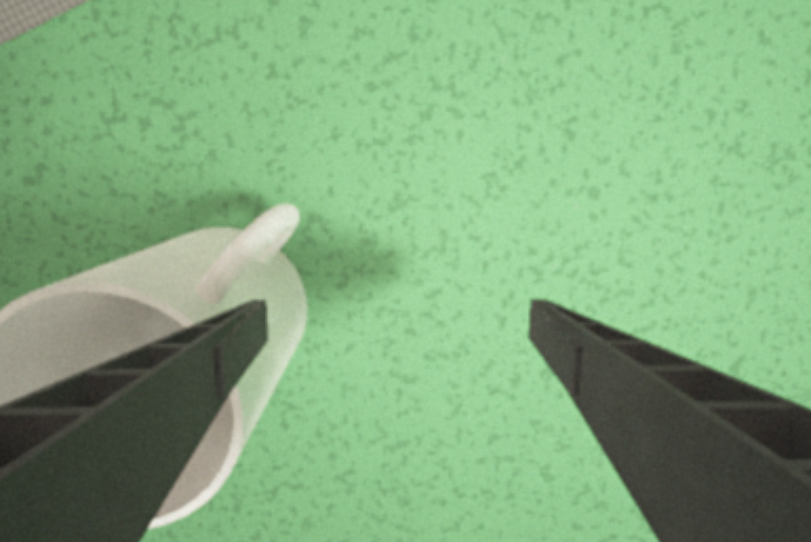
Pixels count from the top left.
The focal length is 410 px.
Operator question: how far should I jog the arm left/right and up/down to center on the mug?
Left by 5.5 in, down by 1.1 in.
which direction should the robot hand go, and how much, to face pixel 72,254 straight on
Left by 7.0 in, up by 0.2 in.
What's the distance from the claw tips to pixel 506,159?
4.7 in.
